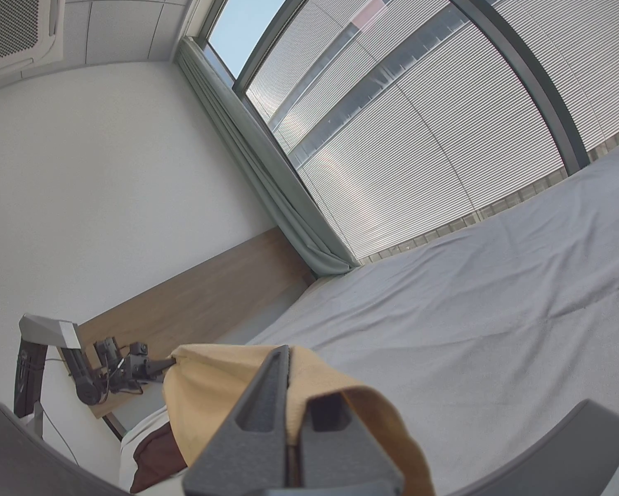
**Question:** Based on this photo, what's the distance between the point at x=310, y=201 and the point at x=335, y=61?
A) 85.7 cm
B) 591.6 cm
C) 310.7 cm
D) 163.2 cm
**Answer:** A) 85.7 cm

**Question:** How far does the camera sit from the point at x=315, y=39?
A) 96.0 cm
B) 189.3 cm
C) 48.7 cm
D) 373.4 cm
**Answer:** A) 96.0 cm

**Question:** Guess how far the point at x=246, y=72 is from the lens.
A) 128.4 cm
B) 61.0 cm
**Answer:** A) 128.4 cm

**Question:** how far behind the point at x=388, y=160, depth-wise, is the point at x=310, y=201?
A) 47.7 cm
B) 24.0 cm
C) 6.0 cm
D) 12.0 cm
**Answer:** B) 24.0 cm

